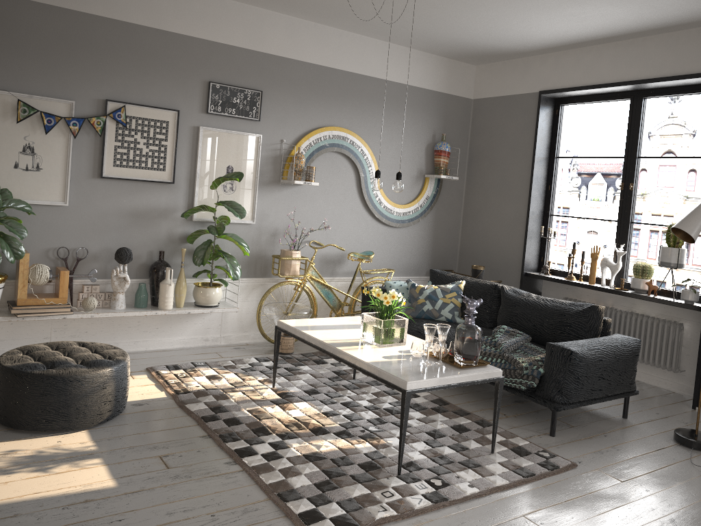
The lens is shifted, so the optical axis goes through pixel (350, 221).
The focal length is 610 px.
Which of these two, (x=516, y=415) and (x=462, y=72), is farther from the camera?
(x=462, y=72)

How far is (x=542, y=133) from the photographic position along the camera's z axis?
611cm

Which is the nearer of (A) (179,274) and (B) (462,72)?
(A) (179,274)

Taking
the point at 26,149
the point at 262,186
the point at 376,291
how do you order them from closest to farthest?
the point at 376,291 → the point at 26,149 → the point at 262,186

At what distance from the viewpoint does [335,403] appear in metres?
4.09

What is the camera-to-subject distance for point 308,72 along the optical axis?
567 centimetres

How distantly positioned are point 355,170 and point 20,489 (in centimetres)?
406

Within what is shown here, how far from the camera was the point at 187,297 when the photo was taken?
5.20 m

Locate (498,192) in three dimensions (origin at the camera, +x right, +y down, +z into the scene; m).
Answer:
(1.58, -0.31, 6.51)

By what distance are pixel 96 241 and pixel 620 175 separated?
39114 millimetres

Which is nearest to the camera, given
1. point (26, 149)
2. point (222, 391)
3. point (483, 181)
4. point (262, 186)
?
point (222, 391)

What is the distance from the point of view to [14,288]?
4.45 meters

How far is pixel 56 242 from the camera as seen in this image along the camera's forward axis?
4.59m

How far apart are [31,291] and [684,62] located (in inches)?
214

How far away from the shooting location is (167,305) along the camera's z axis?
4801 millimetres

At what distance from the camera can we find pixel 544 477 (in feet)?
10.7

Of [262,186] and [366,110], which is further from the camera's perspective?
[366,110]

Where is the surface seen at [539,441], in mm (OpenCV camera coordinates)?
(1179, 1373, 3785)

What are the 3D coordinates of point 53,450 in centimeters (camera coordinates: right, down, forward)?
(-152, 117, 310)

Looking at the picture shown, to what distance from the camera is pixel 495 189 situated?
6.54m

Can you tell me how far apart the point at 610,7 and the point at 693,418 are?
123 inches

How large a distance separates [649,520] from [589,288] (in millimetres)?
2868

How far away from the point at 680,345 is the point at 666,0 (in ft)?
9.13
